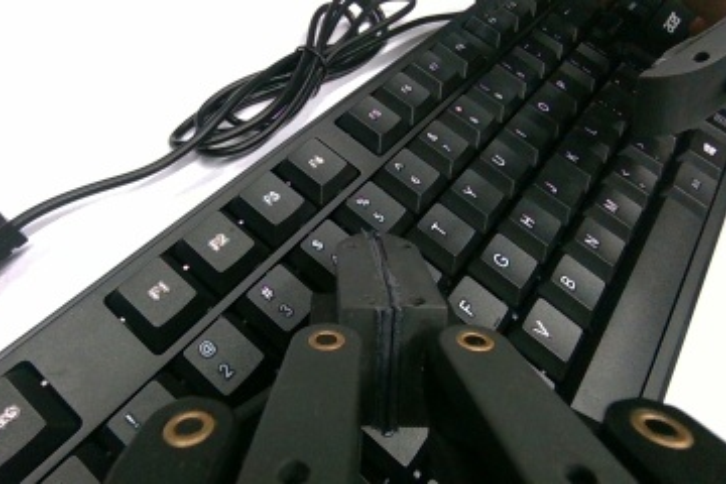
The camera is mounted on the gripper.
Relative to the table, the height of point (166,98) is 0.0 cm.
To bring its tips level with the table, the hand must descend 2.1 cm.
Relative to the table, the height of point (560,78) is 2.0 cm.
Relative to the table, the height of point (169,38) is 0.0 cm.
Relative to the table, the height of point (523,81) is 2.1 cm.
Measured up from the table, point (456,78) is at 2.0 cm.
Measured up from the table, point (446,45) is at 2.2 cm.
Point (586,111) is 2.0 cm above the table.
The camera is 12.0 cm above the table.
